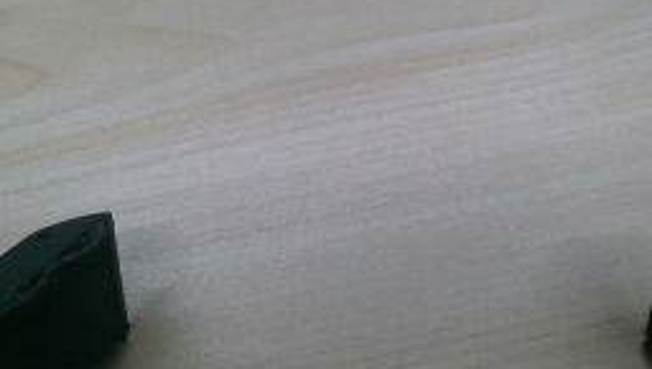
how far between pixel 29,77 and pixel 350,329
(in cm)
9.3 cm
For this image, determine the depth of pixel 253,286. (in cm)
10.3 cm
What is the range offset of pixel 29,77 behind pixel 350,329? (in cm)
3.0 cm
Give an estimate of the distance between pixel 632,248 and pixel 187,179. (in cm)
8.8 cm
